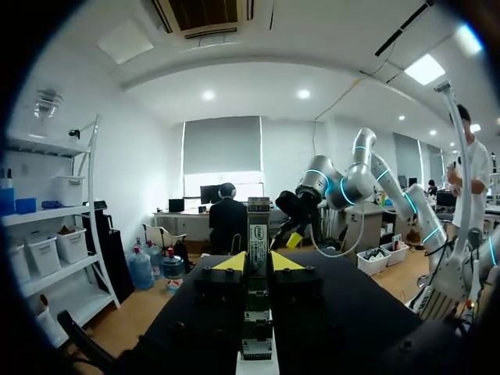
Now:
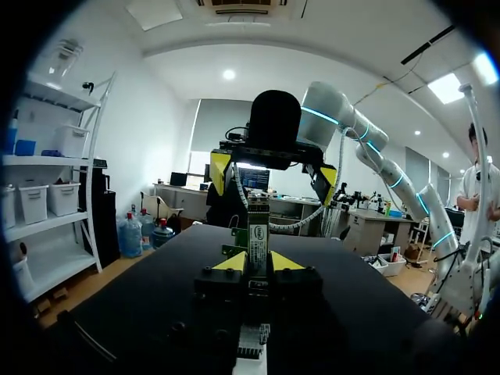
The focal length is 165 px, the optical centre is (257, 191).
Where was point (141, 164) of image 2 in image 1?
[138, 196]
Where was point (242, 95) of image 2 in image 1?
[224, 112]
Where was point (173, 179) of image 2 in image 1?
[171, 206]
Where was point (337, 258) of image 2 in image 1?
[331, 270]
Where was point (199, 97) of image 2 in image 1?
[183, 120]
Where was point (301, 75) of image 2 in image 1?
[279, 84]
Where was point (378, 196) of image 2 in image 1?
[373, 188]
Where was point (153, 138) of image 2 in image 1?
[145, 169]
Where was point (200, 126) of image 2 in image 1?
[189, 148]
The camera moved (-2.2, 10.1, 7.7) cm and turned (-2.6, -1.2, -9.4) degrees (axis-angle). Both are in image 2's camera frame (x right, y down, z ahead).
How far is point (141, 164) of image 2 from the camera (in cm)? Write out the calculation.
In image 1: (138, 196)
Lens distortion: too large to triangulate
Depth by eye ≈ 205.4 cm
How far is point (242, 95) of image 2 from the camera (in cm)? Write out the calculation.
In image 1: (224, 112)
Lens distortion: too large to triangulate
Depth by eye ≈ 278.0 cm
